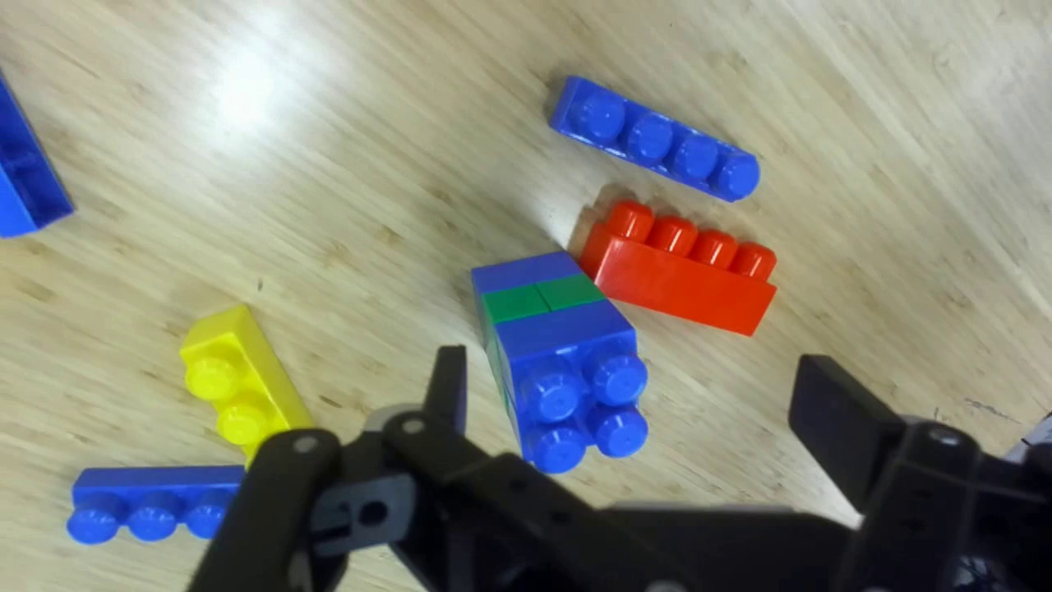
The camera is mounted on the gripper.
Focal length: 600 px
Would the NumPy slice img[:, img.shape[1] // 2:] include the yellow three-stud plastic brick seen at 235,372? -> no
If the photo is flipped horizontally, on which side of the yellow three-stud plastic brick seen at 235,372 would the blue block seen at 604,120 appear: left or right? -> left
